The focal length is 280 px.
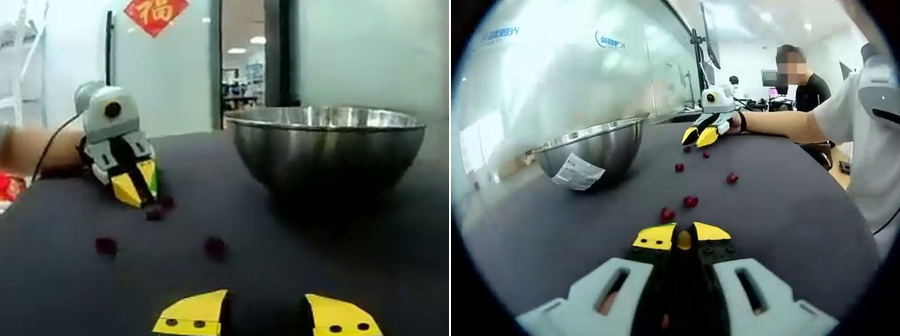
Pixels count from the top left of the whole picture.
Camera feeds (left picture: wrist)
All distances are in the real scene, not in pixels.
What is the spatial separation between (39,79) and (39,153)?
5.737ft

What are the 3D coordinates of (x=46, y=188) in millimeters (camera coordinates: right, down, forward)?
(-272, 32, 357)

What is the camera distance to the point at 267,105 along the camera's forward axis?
1.007 metres

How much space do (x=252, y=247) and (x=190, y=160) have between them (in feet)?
0.993

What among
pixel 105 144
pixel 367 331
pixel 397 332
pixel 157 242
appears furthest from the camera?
pixel 105 144

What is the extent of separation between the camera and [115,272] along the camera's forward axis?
0.171 m

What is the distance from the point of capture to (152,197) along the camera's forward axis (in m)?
0.297

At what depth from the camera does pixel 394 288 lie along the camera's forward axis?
130 millimetres

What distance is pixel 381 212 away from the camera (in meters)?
0.230

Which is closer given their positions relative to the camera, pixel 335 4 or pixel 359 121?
pixel 359 121

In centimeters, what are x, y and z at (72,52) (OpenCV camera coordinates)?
(-112.0, -80.2, 165.0)

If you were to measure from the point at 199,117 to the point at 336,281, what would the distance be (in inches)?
70.39

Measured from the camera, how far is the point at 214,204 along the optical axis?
28.4 centimetres

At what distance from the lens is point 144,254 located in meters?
0.195

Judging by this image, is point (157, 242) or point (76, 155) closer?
point (157, 242)

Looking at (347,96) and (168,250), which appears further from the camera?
(347,96)

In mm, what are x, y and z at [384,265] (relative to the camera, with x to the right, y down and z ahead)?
(103, 66, 153)

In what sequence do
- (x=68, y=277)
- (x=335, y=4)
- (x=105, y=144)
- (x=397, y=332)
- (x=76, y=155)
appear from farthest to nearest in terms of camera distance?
(x=335, y=4) → (x=76, y=155) → (x=105, y=144) → (x=68, y=277) → (x=397, y=332)

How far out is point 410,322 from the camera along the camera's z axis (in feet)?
0.332

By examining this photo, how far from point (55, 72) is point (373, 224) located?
84.29 inches

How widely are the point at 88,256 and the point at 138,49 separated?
181.2 centimetres

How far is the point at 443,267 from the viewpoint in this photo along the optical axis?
0.440ft

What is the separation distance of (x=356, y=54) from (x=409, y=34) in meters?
0.174
